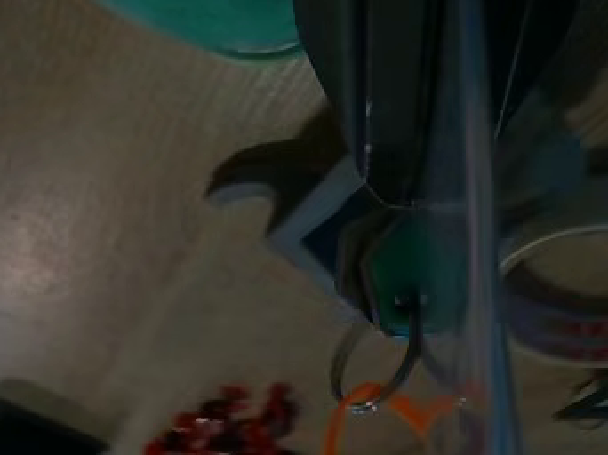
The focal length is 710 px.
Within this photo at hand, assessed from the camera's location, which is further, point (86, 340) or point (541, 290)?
point (86, 340)

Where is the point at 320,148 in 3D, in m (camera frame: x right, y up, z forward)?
(0.006, 0.027, 0.244)

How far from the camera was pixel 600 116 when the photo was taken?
0.716 feet

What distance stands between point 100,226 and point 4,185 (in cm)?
4.1

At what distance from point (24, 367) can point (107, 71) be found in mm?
260

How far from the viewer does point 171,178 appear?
277 mm

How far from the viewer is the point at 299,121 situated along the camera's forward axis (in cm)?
23.9

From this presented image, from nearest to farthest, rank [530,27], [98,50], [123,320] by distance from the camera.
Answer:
[530,27]
[98,50]
[123,320]

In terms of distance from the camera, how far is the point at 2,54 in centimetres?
24.5

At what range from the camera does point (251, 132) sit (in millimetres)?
248

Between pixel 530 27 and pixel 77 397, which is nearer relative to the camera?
pixel 530 27

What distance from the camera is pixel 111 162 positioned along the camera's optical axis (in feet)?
0.91

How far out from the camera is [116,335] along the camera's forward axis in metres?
0.39

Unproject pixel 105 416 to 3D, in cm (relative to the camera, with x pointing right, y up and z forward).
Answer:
(-13.1, -12.6, 46.8)

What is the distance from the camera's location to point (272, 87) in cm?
23.1

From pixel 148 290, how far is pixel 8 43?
0.14 meters

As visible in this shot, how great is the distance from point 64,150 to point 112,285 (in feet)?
0.29

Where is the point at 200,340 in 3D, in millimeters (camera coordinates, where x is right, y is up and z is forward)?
(-54, -60, 372)

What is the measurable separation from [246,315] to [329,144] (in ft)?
0.42

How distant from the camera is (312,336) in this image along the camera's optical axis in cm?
34.8

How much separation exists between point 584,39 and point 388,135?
0.467ft

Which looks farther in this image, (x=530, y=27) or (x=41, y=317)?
(x=41, y=317)

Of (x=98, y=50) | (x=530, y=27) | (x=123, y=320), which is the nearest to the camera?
(x=530, y=27)
